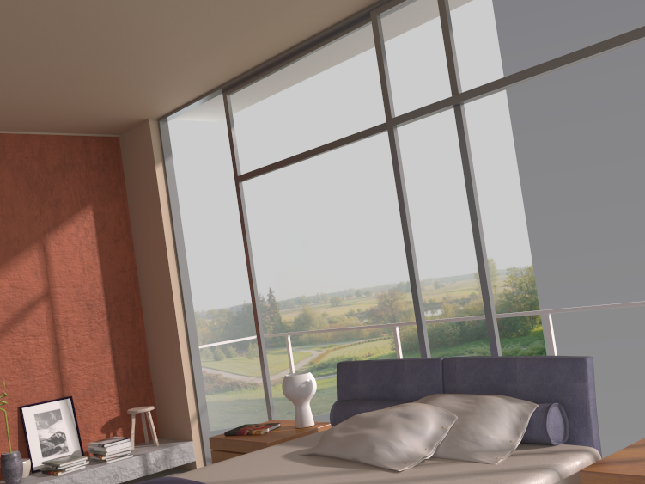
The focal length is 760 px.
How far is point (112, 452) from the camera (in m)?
6.411
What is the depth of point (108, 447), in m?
6.406
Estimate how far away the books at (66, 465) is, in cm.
618.2
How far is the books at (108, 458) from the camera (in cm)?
642.1
